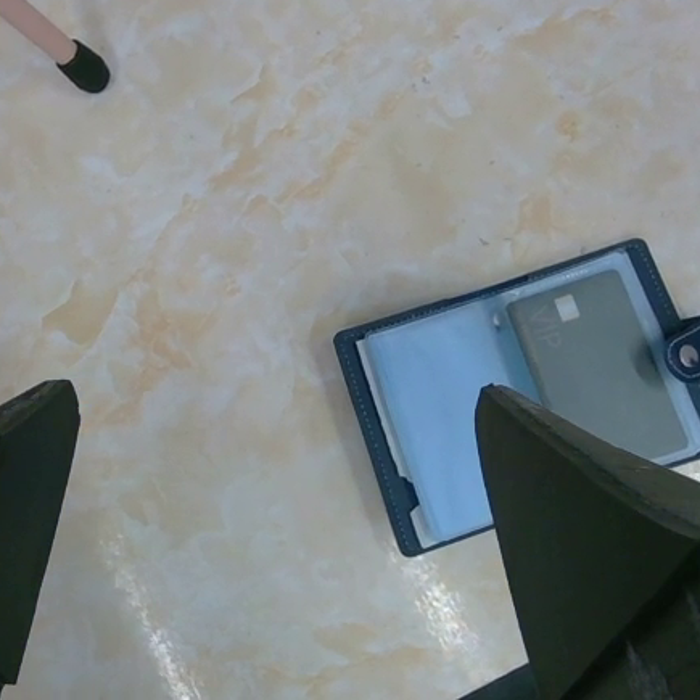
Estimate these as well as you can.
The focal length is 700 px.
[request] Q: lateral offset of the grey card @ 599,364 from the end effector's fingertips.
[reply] 5.8 in right or so.
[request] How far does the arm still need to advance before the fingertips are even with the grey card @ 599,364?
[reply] Around 4.0 in forward.
